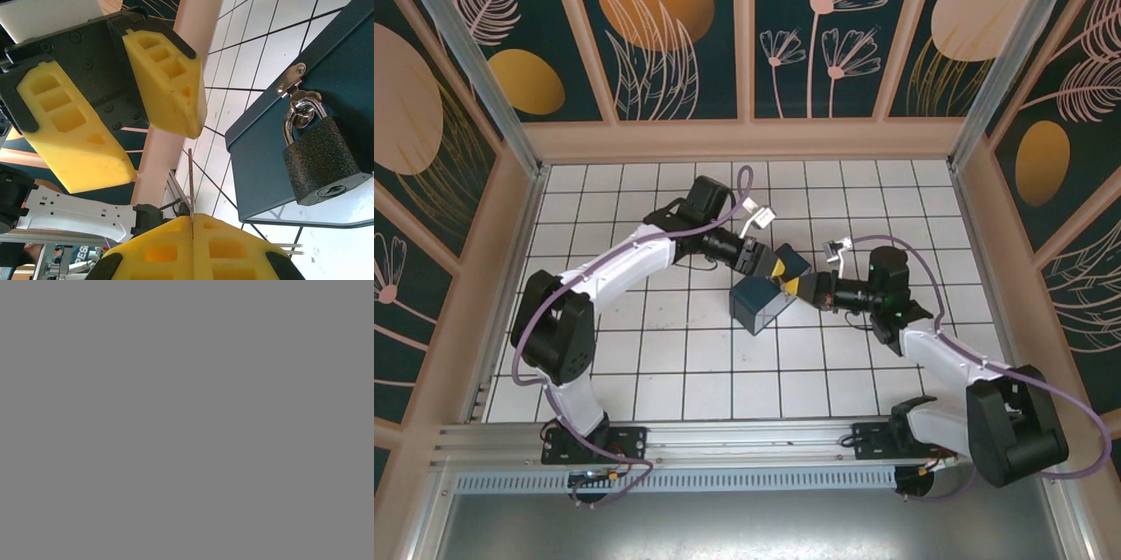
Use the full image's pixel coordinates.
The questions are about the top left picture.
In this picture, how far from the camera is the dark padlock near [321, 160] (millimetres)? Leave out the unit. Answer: 93
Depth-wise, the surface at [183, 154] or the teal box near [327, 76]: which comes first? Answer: teal box near [327, 76]
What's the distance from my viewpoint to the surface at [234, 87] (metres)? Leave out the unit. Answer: 0.48
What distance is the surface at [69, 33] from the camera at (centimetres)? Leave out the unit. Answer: 12
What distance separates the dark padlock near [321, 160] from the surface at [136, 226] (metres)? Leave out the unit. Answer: 0.44
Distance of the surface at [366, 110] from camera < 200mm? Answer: yes
